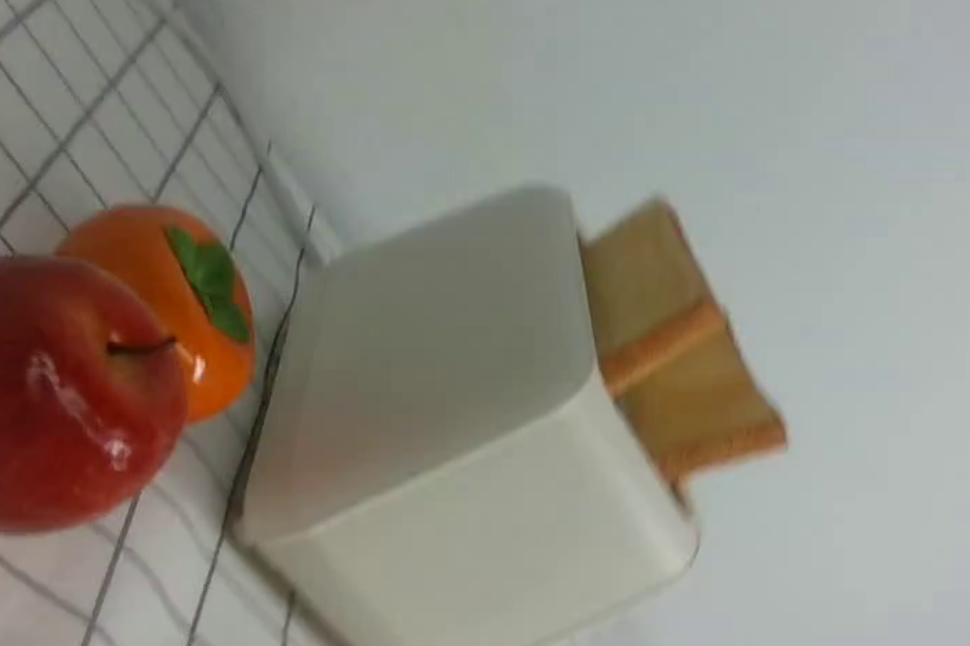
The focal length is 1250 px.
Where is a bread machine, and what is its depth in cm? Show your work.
Position in the image: (451, 432)
Endpoints: (239, 534), (607, 393)
Size in pixels = √((607 − 239)² + (534 − 393)²) = 394 px
Real size ≈ 15.1 cm
Depth = focal length × real size / size in pixels = 1250 × 15.1 / 394 = 47.9 cm
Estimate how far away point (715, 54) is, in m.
0.749
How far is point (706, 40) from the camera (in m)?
0.745
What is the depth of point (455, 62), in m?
0.755
